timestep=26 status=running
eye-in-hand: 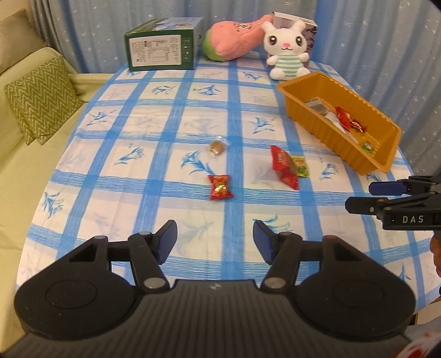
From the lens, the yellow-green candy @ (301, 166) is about 12.7 in away.
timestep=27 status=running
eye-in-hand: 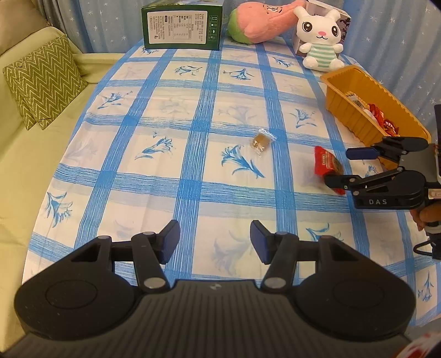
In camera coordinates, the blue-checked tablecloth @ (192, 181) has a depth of 10.1 in.
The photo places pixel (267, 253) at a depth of 3.8 in.
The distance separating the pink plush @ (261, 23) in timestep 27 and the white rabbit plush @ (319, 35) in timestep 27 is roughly 6.0 in.
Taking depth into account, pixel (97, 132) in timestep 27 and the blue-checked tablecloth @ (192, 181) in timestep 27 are 7.3 in apart.
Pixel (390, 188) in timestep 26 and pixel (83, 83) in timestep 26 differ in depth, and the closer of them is pixel (390, 188) in timestep 26.
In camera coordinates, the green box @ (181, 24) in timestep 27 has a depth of 15.9 in.
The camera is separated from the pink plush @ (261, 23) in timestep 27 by 16.6 in.
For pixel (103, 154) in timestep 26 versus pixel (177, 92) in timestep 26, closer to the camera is pixel (103, 154) in timestep 26.
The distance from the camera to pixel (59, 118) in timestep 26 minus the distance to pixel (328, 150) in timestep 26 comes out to 19.5 in.
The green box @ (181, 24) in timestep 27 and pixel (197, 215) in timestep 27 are 17.8 in apart.
